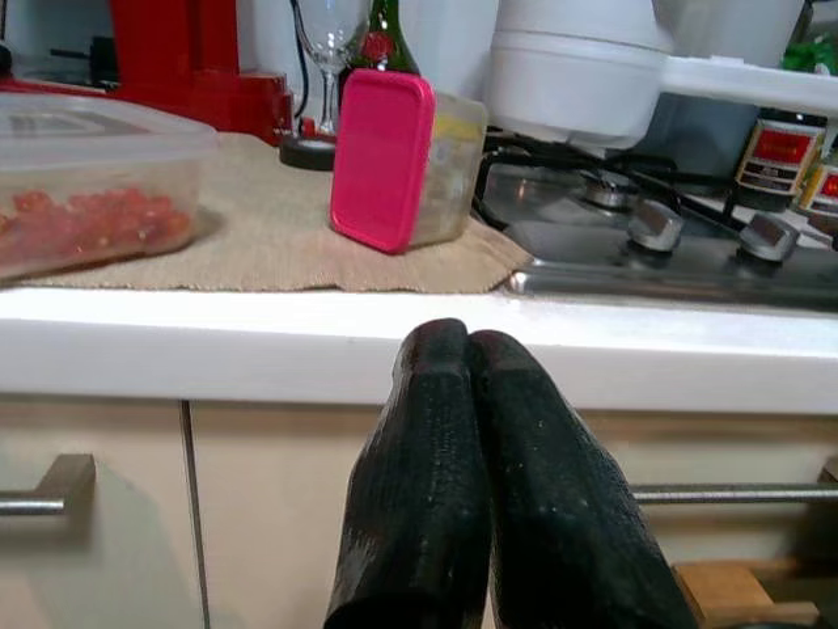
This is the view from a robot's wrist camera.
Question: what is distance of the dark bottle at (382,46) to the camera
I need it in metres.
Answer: 0.590m

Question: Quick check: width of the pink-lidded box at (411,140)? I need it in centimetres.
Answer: 8.6cm

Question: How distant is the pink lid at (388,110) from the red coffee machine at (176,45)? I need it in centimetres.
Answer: 31.7cm

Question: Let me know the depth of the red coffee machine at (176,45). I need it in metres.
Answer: 0.481m

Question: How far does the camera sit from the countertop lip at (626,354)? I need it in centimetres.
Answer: 24.2cm

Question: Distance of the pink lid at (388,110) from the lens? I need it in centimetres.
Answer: 28.2cm

